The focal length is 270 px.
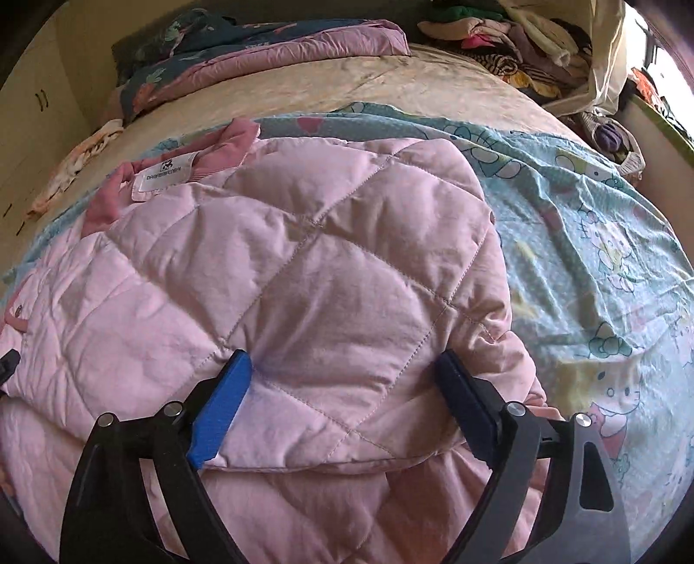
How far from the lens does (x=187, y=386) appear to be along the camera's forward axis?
8.7 cm

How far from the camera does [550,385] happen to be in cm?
10.6

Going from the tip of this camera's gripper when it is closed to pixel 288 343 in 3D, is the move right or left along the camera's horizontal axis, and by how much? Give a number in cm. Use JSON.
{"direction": "left", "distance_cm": 2.3}

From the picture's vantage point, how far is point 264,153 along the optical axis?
0.207 metres

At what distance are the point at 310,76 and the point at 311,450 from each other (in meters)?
0.713

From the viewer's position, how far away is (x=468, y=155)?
224mm

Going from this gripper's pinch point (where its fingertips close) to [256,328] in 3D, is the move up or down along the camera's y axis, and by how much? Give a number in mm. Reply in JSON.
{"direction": "up", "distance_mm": 19}

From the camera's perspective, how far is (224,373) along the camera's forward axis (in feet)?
0.277

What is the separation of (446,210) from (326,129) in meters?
0.202

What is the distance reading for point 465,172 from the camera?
0.142 metres

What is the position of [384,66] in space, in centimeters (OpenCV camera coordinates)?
(10.6, -59.0, 53.3)

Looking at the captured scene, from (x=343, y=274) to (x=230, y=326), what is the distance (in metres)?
0.052

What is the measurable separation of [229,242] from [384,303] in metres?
0.078

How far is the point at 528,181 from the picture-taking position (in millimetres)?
200

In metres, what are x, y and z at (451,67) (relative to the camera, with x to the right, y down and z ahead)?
(0.313, -0.641, 0.541)

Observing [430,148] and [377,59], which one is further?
[377,59]

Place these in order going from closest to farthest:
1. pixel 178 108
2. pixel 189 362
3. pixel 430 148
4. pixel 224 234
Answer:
pixel 189 362 → pixel 224 234 → pixel 430 148 → pixel 178 108

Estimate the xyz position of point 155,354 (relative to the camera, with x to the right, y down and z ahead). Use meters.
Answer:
(-0.082, 0.030, 0.091)

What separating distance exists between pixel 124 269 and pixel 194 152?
18.4 cm

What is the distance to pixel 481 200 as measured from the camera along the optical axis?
0.128 metres

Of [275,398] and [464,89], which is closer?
[275,398]

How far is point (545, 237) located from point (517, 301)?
0.271 feet

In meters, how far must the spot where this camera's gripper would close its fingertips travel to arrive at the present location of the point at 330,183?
0.090

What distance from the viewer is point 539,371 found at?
0.112 m

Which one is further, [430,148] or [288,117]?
[288,117]

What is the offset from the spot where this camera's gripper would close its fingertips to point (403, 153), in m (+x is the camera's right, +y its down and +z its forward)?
(0.035, -0.119, 0.021)

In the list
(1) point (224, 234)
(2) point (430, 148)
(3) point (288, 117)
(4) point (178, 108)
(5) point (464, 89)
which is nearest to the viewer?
(1) point (224, 234)
